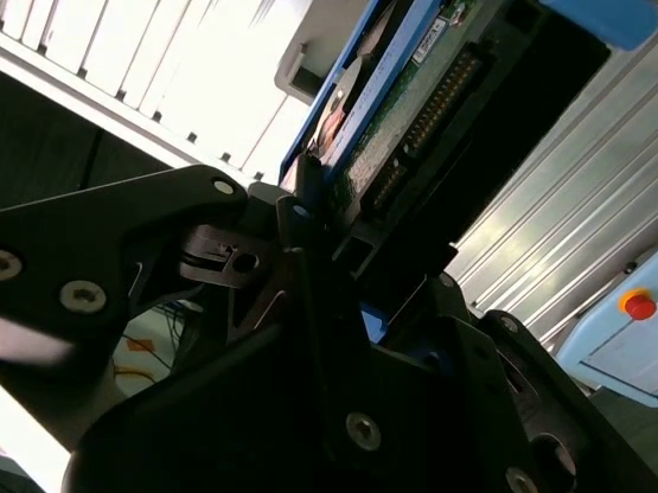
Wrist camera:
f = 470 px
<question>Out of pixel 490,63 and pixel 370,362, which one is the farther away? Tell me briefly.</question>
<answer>Between pixel 490,63 and pixel 370,362, the one lying at greater depth is pixel 490,63.</answer>
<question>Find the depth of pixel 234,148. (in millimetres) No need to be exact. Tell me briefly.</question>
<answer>Relative to the camera, pixel 234,148 sits at a depth of 488 millimeters.</answer>
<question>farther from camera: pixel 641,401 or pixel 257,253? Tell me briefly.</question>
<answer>Of pixel 641,401 and pixel 257,253, the more remote from the camera is pixel 641,401.</answer>
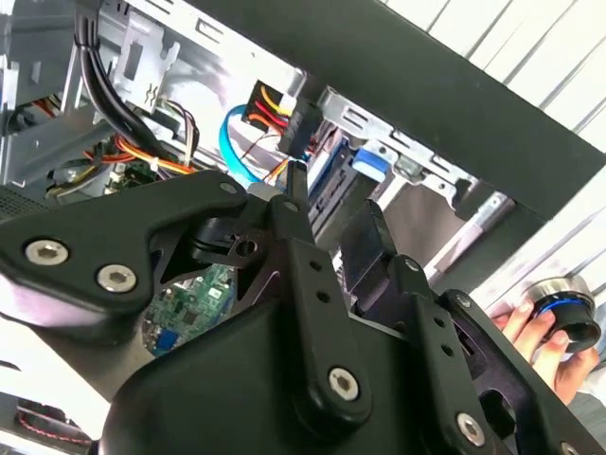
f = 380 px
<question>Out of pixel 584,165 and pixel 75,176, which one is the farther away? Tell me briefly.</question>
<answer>Between pixel 584,165 and pixel 75,176, the one lying at greater depth is pixel 75,176.</answer>
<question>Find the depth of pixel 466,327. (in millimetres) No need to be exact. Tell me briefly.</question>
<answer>Relative to the camera, pixel 466,327 sits at a depth of 112 millimeters.</answer>
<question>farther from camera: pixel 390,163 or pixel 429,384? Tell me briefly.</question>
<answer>Of pixel 390,163 and pixel 429,384, the more remote from the camera is pixel 390,163.</answer>
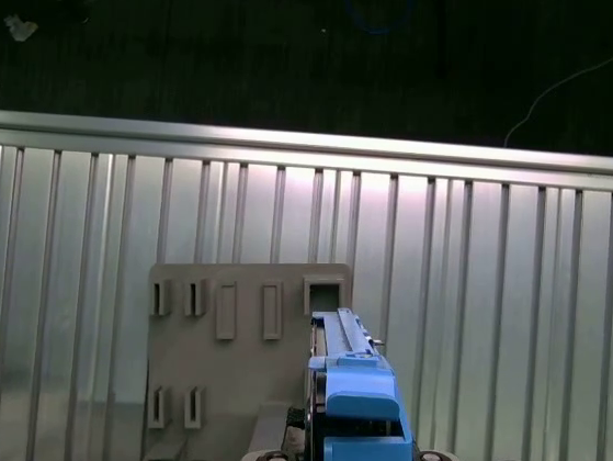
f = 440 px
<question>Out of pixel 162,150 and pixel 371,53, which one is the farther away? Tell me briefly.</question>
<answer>Between pixel 162,150 and pixel 371,53, the one lying at greater depth is pixel 371,53.</answer>
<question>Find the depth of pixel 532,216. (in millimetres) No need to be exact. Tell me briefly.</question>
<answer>Relative to the camera, pixel 532,216 sits at a depth of 452 millimeters.</answer>
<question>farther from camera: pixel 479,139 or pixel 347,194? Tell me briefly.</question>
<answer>Of pixel 479,139 and pixel 347,194, the more remote from the camera is pixel 479,139.</answer>
